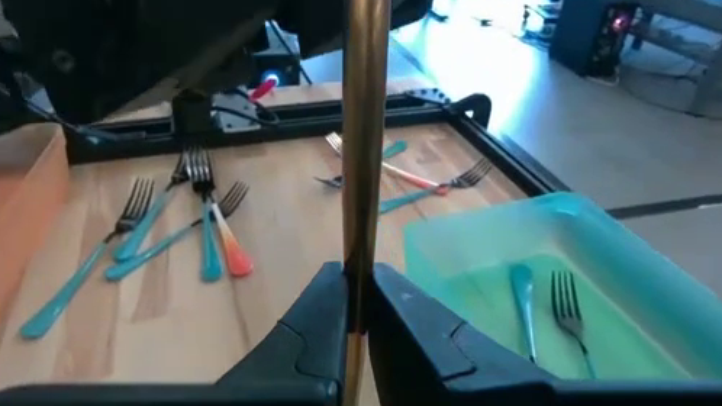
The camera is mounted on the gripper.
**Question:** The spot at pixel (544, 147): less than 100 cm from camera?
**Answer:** no

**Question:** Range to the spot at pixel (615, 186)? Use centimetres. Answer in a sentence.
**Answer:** The distance from the camera to the spot at pixel (615, 186) is 227.5 cm.

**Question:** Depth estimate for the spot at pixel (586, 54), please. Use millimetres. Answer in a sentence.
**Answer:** Seen from the camera, the spot at pixel (586, 54) lies at a depth of 3305 mm.

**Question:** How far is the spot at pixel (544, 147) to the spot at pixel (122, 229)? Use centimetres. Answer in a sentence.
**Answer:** A straight line from the spot at pixel (544, 147) to the spot at pixel (122, 229) would be 242.8 cm long.

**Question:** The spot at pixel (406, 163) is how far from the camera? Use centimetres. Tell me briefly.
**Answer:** The spot at pixel (406, 163) sits 61.3 cm from the camera.

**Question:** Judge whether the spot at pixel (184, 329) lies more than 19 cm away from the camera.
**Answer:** yes

